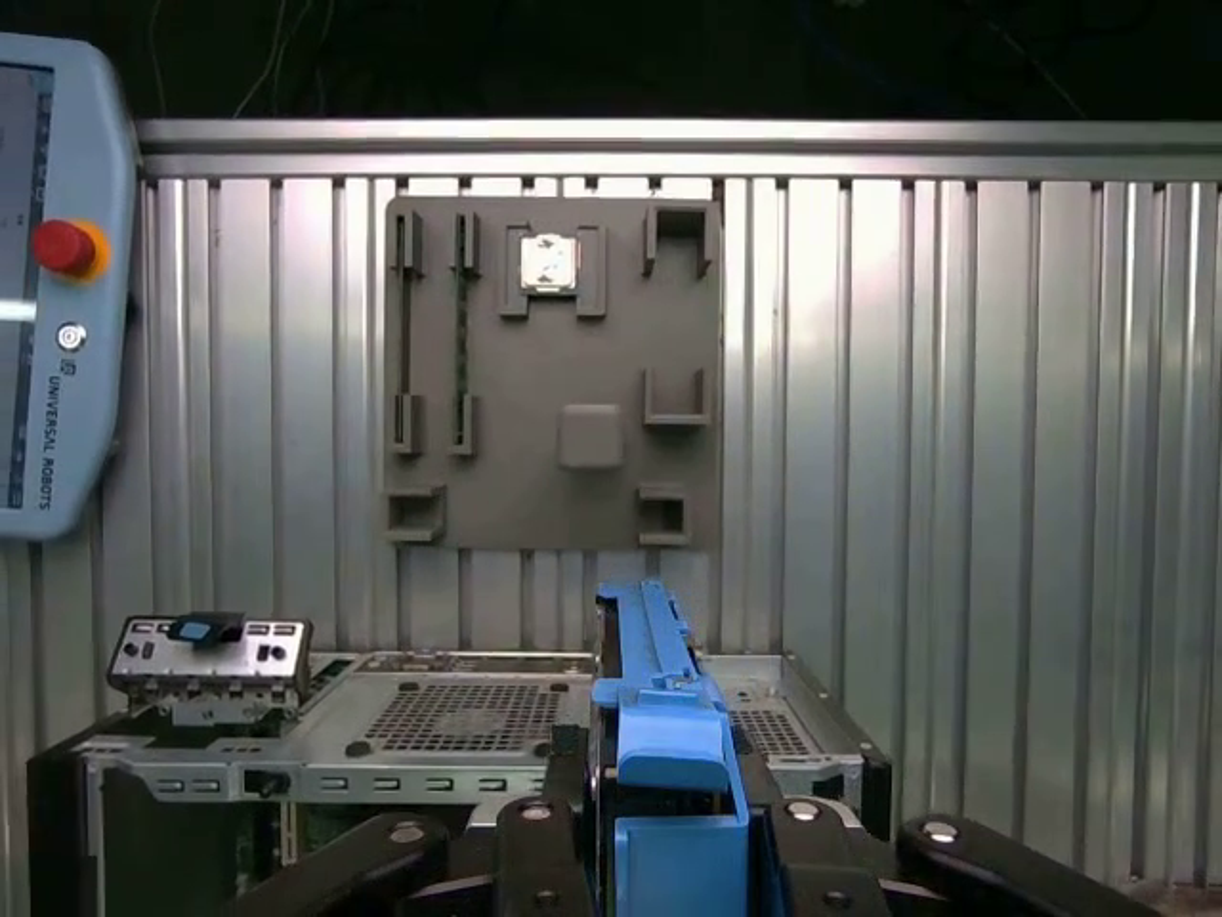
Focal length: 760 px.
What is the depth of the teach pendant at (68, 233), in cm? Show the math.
Physical span ≈ 28.8 cm
Edge pixels: (68, 41), (68, 532)
Apparent span = 532 - 41 = 491 px
Depth = focal length · physical span / apparent span = 760 · 28.8 / 491 = 44.6 cm
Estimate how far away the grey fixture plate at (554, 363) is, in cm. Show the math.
Physical span ≈ 21.6 cm
Edge pixels: (551, 546), (554, 196)
Apparent span = √((554 - 551)² + (546 - 196)²) = 350 px
Depth = focal length · physical span / apparent span = 760 · 21.6 / 350 = 46.9 cm
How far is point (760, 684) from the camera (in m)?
0.456
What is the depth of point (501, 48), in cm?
128.7
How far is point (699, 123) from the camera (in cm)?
47.1
